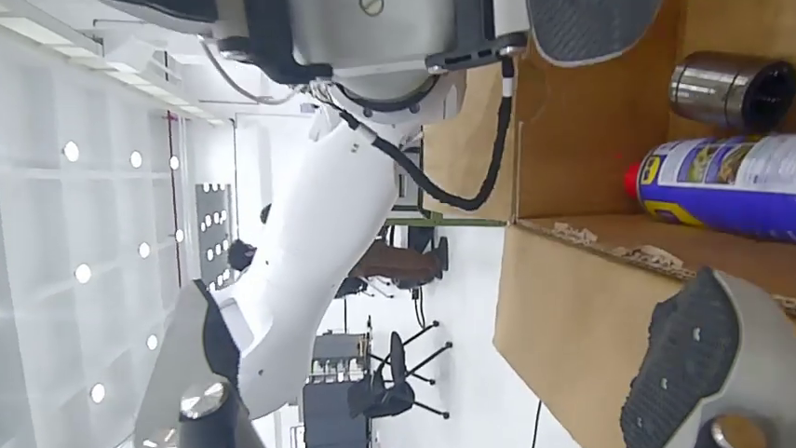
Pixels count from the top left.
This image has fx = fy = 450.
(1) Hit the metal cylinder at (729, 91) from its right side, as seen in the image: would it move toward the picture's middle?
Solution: Yes
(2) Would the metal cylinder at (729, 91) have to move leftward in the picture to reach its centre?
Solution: Yes
